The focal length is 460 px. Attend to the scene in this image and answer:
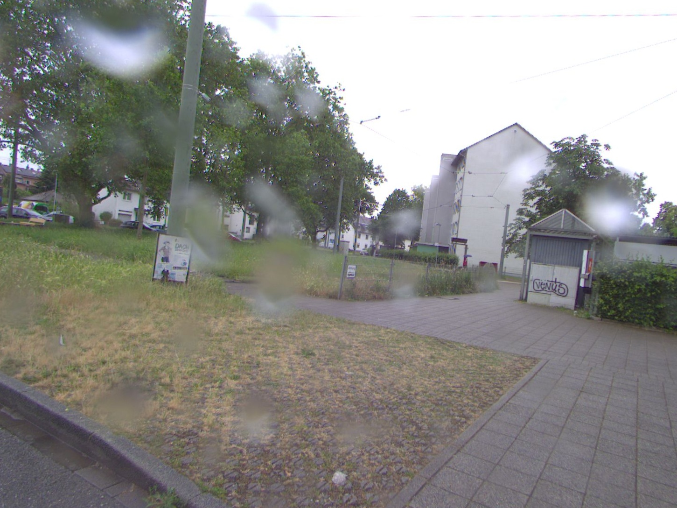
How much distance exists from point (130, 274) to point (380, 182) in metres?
40.4

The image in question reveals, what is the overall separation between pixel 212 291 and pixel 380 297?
5.14m

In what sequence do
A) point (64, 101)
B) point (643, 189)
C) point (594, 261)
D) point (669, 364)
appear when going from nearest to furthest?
point (669, 364), point (594, 261), point (64, 101), point (643, 189)

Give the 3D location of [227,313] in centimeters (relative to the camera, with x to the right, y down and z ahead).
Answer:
(-190, 100, 816)

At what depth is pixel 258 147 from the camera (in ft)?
134

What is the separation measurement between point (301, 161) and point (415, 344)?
27.9m

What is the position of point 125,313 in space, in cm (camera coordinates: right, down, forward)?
(-320, 87, 723)

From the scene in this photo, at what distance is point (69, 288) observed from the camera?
299 inches

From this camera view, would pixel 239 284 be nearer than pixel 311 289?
No

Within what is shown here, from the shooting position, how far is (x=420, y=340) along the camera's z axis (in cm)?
759

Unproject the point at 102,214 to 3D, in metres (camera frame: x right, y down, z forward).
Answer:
(-36.69, -6.02, 75.55)

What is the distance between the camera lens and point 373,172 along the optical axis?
157ft

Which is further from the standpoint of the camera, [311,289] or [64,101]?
[64,101]

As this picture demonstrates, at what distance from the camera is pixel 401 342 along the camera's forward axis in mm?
7216

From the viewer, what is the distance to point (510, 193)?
2092 inches

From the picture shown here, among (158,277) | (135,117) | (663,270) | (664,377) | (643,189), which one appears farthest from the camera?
(643,189)

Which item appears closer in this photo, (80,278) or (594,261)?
(80,278)

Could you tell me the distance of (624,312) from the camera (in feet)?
38.1

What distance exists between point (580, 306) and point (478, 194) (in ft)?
133

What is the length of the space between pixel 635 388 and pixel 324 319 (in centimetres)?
508

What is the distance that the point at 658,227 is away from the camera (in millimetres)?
67685

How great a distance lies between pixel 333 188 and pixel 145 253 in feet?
93.6

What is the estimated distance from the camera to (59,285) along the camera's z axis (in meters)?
7.71
